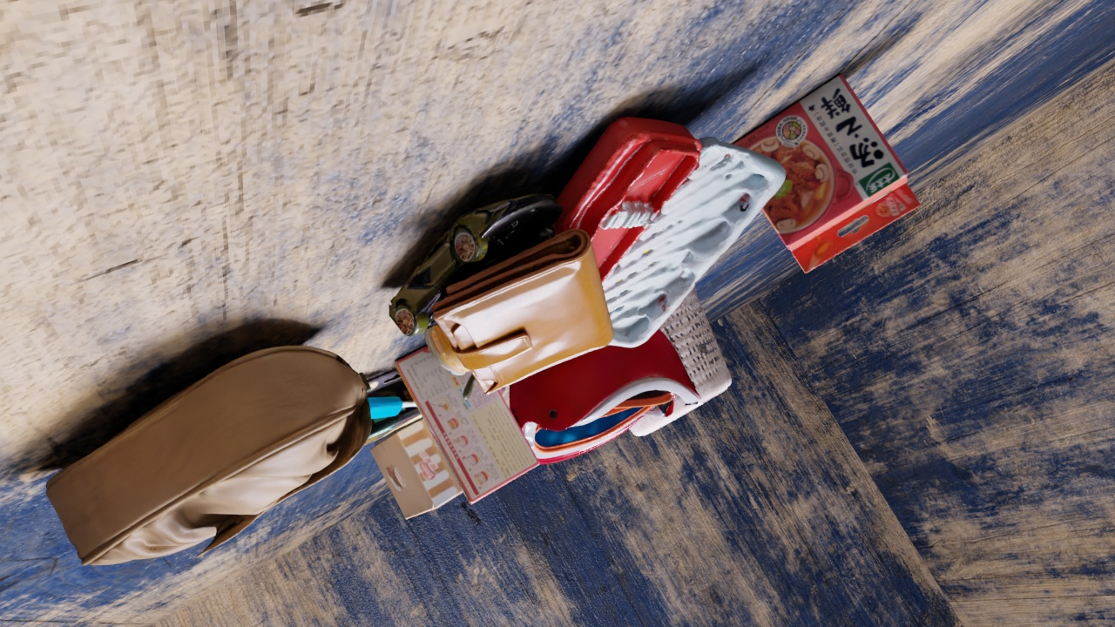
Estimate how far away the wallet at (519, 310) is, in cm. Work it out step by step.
Endpoints: (428, 348), (601, 278)
Physical size ~ 12.4 cm
Apparent size = sqrt((601 - 428)**2 + (348 - 278)**2) = 187 px
Focal length ~ 800 px
Depth = focal length * physical size / apparent size = 800 * 12.4 / 187 = 53.0 cm
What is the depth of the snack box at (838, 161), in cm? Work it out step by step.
Endpoints: (786, 108), (868, 236)
Physical size ~ 13.0 cm
Apparent size = sqrt((868 - 786)**2 + (236 - 108)**2) = 152 px
Depth = focal length * physical size / apparent size = 800 * 13.0 / 152 = 68.4 cm
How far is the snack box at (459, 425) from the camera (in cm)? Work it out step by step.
Endpoints: (425, 347), (502, 487)
Physical size ~ 15.7 cm
Apparent size = sqrt((502 - 425)**2 + (487 - 347)**2) = 160 px
Depth = focal length * physical size / apparent size = 800 * 15.7 / 160 = 78.5 cm
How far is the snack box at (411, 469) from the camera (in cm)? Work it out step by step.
Endpoints: (396, 431), (436, 508)
Physical size ~ 9.9 cm
Apparent size = sqrt((436 - 396)**2 + (508 - 431)**2) = 87 px
Depth = focal length * physical size / apparent size = 800 * 9.9 / 87 = 91.0 cm
